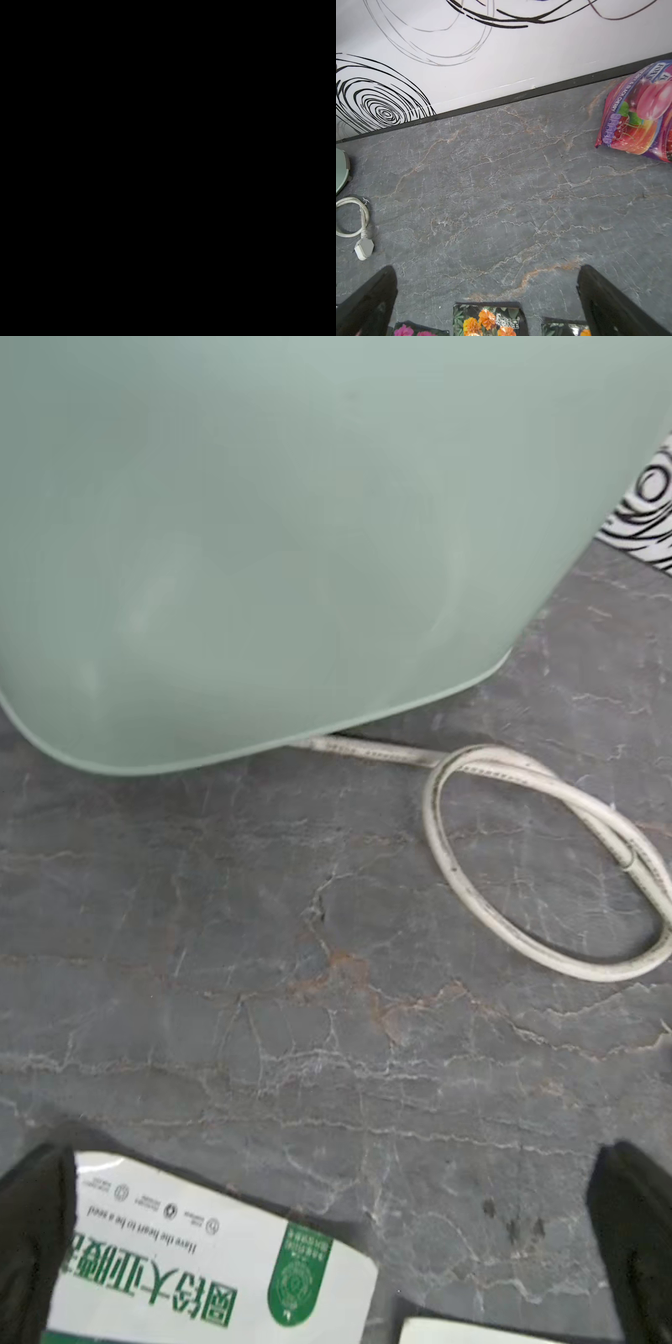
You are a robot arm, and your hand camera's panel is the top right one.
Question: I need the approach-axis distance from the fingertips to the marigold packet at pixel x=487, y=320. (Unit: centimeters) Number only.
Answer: 8.1

